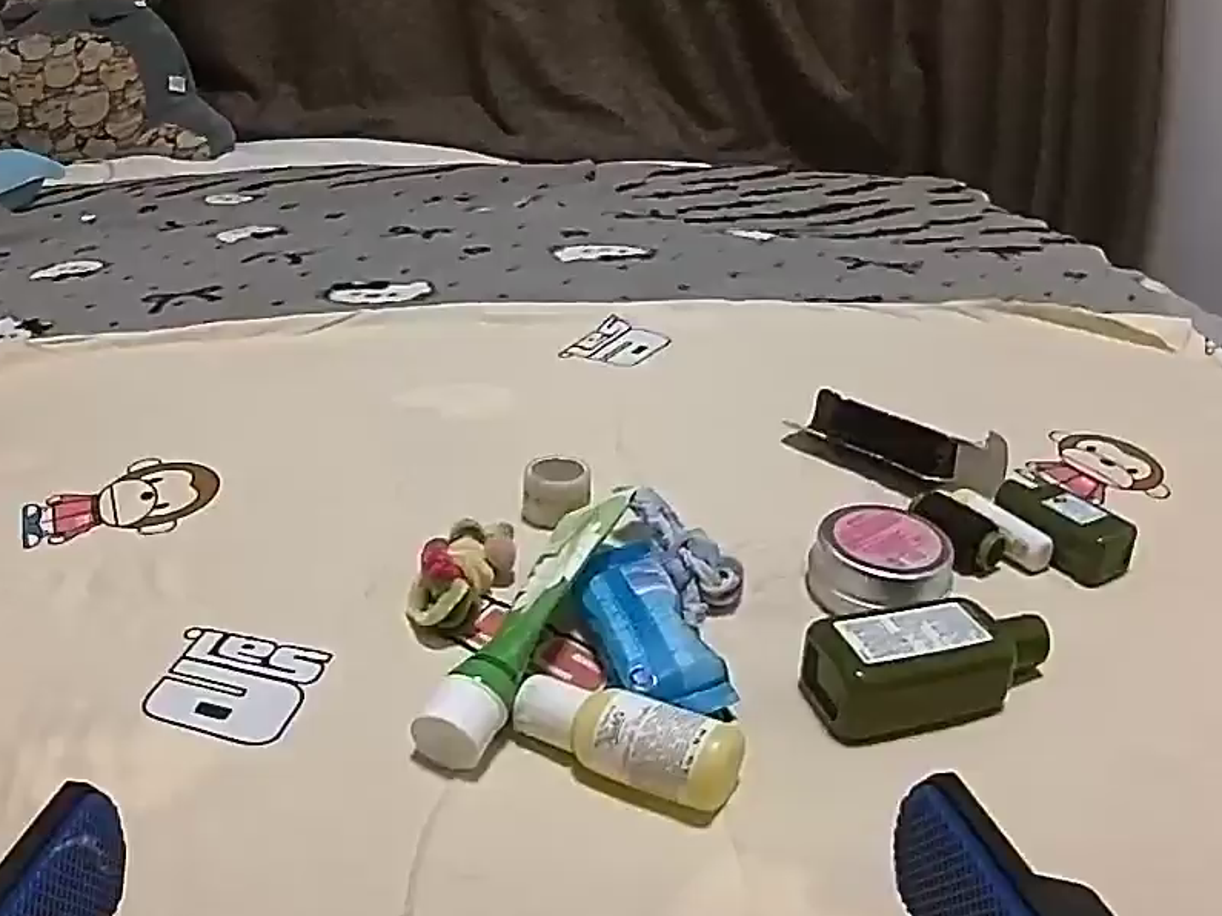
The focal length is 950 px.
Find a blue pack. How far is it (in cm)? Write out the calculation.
Location: (647, 617)
Edge pixels: (605, 665), (692, 620)
Apparent span = √((692 - 605)² + (665 - 620)²) = 98 px
True span ≈ 3.9 cm
Distance = focal length × true span / apparent span = 950 × 3.9 / 98 = 37.8 cm
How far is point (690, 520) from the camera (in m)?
0.477
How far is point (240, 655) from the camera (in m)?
0.385
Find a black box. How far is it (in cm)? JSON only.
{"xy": [901, 440], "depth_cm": 50.4}
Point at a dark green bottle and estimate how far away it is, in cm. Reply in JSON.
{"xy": [916, 670], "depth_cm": 32.8}
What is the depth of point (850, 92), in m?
1.500
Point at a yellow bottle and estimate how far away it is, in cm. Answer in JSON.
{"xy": [647, 747], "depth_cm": 30.5}
